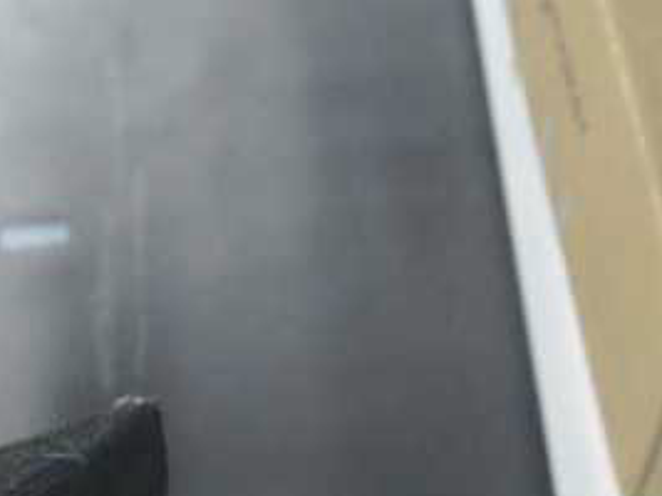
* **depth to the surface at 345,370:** 42 cm.
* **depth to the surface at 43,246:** 44 cm.
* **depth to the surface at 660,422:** 30 cm.
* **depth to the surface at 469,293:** 44 cm.
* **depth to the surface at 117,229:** 45 cm.
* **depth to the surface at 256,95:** 47 cm.
